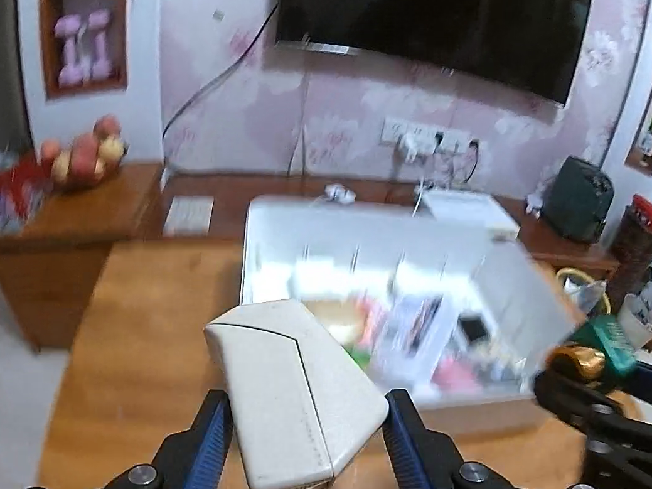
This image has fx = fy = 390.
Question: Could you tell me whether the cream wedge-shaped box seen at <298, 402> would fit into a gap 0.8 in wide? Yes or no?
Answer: no

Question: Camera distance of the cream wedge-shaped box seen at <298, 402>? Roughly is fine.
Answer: 0.10 m

